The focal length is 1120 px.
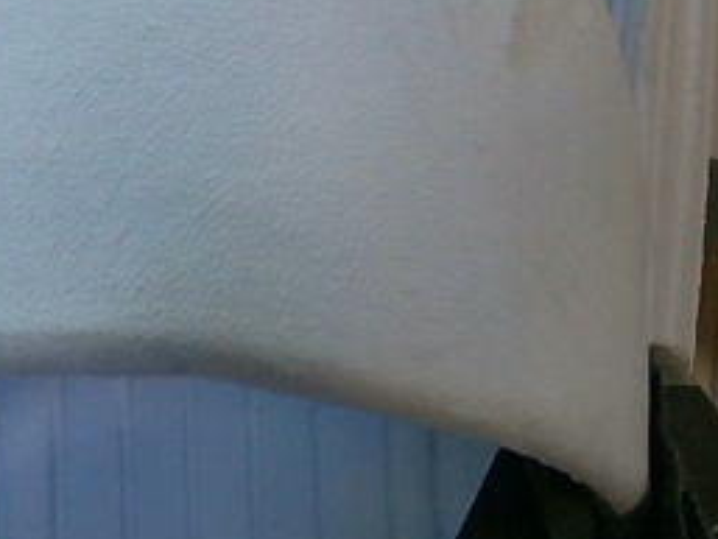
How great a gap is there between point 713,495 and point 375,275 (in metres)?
0.028

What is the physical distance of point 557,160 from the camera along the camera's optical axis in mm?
78

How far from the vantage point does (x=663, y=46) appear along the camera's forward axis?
3.86 inches

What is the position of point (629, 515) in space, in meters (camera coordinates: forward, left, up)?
(0.079, -0.019, -0.017)

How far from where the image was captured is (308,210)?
69mm

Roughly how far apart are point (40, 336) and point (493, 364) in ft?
0.089

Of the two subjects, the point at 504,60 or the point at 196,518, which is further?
the point at 196,518

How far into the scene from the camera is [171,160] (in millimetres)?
71

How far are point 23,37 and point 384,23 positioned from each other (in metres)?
0.024

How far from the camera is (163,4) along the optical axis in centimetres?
7.5

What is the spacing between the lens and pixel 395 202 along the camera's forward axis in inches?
2.77

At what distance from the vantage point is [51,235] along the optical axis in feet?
0.230

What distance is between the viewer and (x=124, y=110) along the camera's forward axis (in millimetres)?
73

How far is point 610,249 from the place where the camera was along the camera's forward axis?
0.080m

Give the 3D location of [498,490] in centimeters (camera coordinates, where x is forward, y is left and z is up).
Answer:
(7.5, -0.9, -1.4)

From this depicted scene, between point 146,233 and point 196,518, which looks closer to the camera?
point 146,233

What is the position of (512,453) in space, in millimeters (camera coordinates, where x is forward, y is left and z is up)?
(78, -11, -13)

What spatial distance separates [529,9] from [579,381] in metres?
0.027
